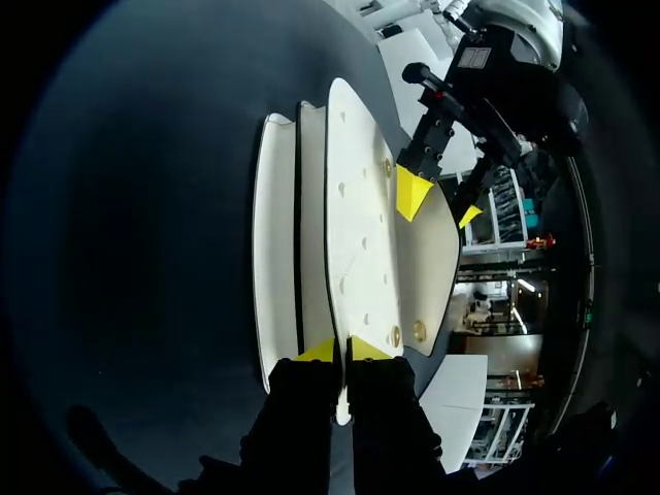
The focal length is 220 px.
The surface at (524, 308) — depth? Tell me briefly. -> The camera is 274.2cm from the surface at (524, 308).
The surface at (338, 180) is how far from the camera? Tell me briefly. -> Roughly 10.6cm from the viewpoint.
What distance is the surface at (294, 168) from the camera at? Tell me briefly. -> 14.0cm or so.
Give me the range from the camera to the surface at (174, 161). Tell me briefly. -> The camera is 8.4cm from the surface at (174, 161).
